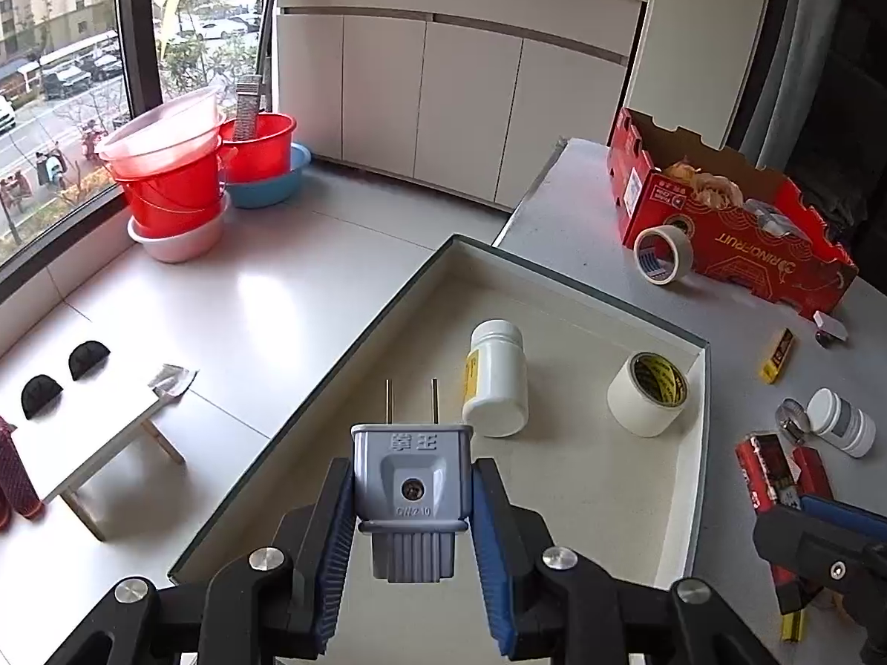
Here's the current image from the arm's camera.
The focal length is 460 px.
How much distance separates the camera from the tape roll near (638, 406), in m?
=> Around 0.245 metres
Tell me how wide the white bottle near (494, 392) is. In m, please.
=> Around 0.033 metres
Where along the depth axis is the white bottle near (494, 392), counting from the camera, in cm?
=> Around 22.9 centimetres
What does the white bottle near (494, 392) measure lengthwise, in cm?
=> Around 6.8 centimetres
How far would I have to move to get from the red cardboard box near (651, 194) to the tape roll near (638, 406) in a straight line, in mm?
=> Around 237 millimetres
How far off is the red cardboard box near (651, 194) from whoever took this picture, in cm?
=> Around 36.6 centimetres
